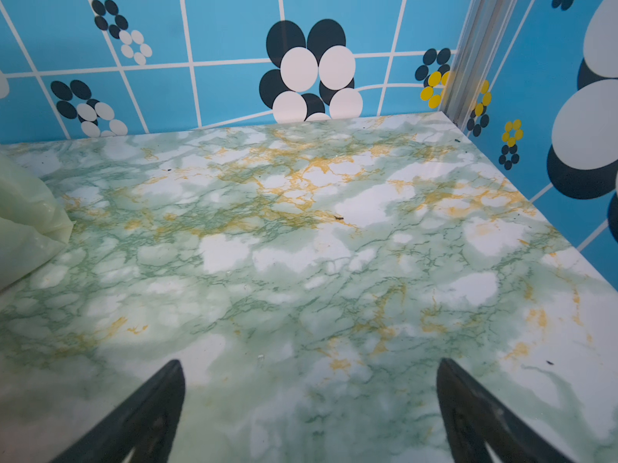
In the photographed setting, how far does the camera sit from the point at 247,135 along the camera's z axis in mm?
357

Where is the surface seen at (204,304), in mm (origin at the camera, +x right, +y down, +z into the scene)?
(-79, 52, 198)

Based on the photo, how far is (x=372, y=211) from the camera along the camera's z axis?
0.841 feet

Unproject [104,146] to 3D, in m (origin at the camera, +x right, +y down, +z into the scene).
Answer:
(-0.278, -0.108, 0.348)

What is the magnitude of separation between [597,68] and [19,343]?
529 mm

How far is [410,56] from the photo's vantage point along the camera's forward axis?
1.226 ft

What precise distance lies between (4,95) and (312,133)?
0.433m

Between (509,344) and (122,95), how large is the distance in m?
0.519

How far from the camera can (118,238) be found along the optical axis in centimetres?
24.4

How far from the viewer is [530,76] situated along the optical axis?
307mm

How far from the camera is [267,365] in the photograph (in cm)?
16.9

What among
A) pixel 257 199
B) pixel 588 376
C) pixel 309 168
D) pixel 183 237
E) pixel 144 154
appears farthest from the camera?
pixel 144 154

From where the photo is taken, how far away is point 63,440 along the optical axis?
5.82 inches

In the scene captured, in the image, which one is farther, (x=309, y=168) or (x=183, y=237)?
(x=309, y=168)

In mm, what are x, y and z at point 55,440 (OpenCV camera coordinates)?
(-142, 109, 148)

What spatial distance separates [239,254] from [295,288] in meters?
0.059

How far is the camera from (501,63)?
1.121ft

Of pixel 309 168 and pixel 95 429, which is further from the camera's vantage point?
pixel 309 168

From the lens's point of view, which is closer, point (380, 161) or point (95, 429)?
point (95, 429)

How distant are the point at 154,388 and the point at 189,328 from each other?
0.117 meters

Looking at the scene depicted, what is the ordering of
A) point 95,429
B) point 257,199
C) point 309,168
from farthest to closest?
point 309,168, point 257,199, point 95,429

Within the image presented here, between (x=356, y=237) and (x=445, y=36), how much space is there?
1.071 feet

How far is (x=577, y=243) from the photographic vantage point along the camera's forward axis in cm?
27.4
